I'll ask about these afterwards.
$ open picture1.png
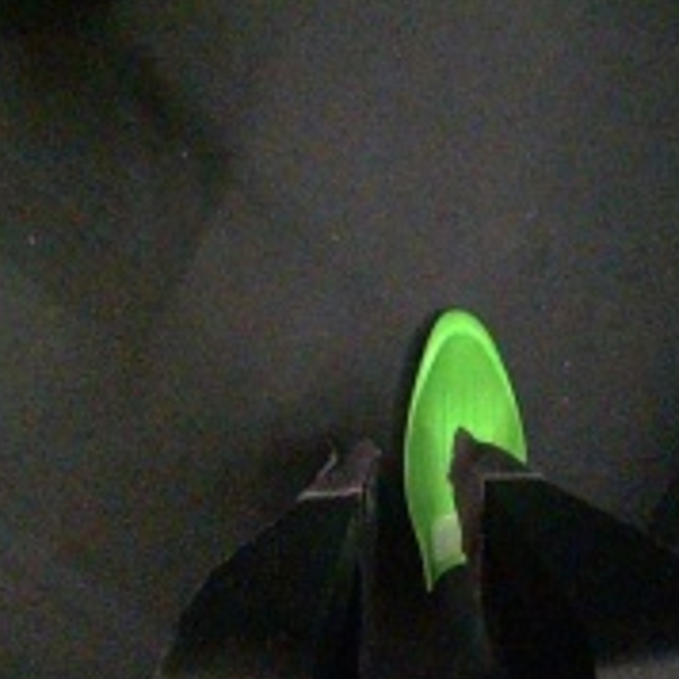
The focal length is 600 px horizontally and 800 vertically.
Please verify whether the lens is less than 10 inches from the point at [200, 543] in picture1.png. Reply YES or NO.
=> YES
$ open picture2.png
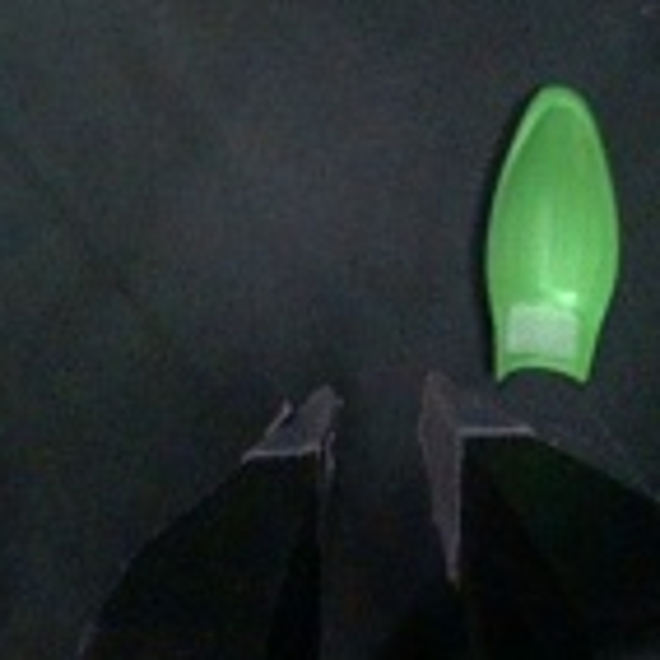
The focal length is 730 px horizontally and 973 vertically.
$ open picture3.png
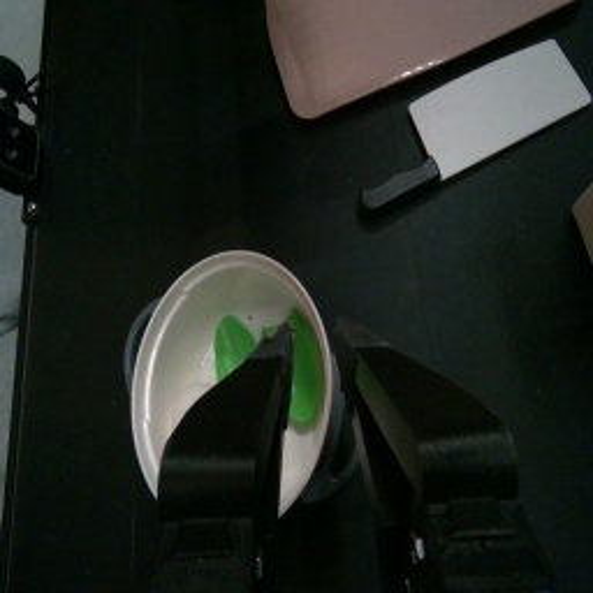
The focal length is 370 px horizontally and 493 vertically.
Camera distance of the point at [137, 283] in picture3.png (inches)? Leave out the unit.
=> 11
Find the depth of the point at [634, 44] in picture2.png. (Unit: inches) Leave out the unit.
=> 7
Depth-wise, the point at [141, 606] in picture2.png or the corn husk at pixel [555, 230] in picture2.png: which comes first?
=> point at [141, 606] in picture2.png
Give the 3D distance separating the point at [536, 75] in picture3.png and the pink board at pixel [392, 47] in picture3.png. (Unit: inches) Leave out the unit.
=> 4
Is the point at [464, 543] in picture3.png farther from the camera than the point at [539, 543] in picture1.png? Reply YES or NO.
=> NO
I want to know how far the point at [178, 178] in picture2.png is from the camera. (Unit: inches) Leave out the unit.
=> 7
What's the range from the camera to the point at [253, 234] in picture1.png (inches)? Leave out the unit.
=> 6
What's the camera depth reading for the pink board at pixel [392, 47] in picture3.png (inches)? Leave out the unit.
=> 12
